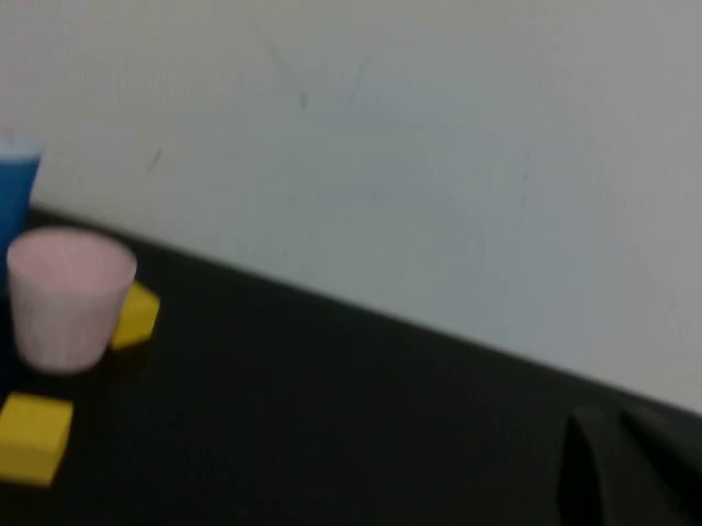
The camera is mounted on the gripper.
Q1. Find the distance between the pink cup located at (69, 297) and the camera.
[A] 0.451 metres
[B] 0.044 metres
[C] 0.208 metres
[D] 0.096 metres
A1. [A]

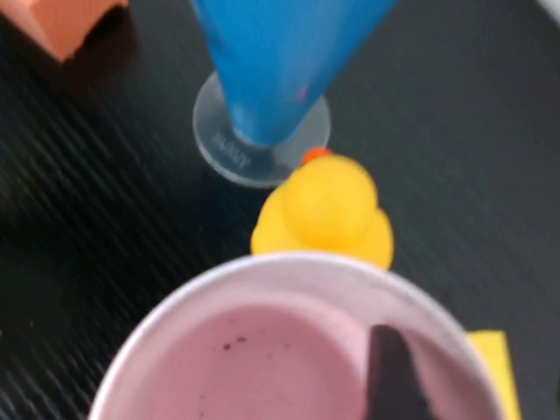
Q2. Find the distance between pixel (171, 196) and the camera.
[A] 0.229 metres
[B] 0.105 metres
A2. [A]

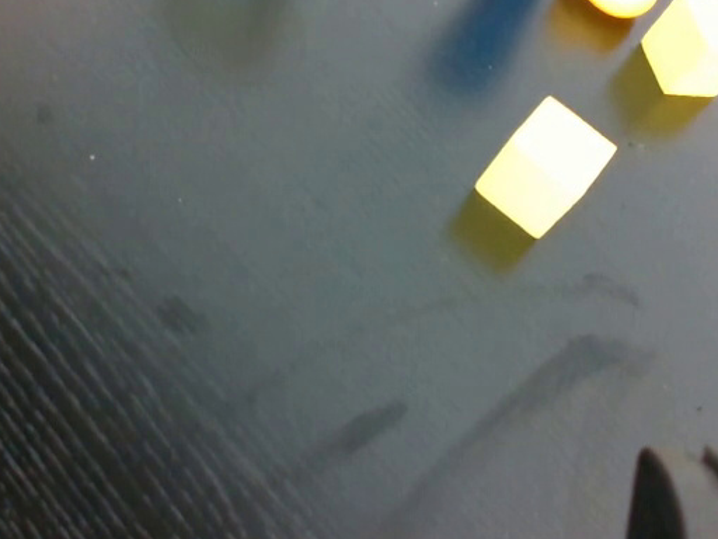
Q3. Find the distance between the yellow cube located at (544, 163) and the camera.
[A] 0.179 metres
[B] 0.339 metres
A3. [B]

